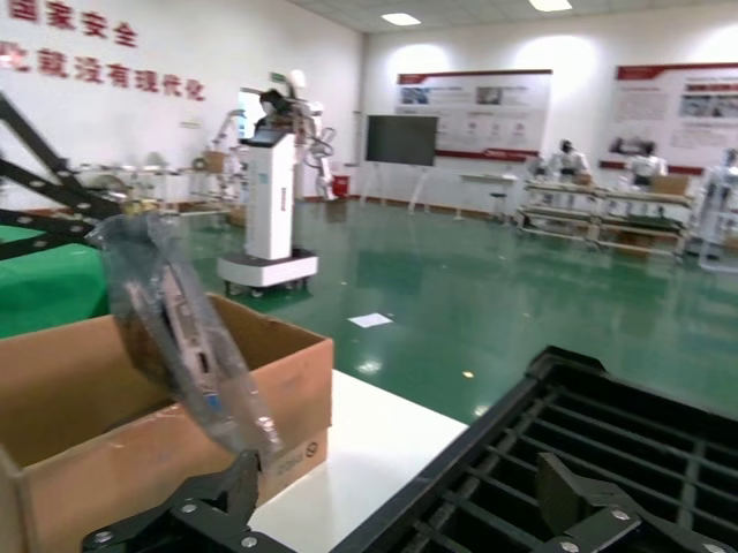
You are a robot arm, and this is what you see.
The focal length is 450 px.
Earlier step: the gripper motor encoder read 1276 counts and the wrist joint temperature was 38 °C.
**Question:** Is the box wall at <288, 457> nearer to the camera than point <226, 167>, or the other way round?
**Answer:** The box wall at <288, 457>.

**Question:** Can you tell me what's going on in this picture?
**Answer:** In a large room with a shiny green floor, a clear plastic bag with something inside hangs over an open cardboard box beside a black slotted tray, with robots and display boards in the background.

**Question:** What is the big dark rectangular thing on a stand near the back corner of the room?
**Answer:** It is a large display screen on a white stand.

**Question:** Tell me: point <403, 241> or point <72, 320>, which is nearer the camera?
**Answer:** Point <72, 320>.

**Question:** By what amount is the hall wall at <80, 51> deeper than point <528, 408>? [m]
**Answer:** 4.67m.

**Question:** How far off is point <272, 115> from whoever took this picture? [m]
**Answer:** 3.37m.

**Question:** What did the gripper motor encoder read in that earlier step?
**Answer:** 1276 counts

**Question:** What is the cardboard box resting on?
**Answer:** A white tabletop

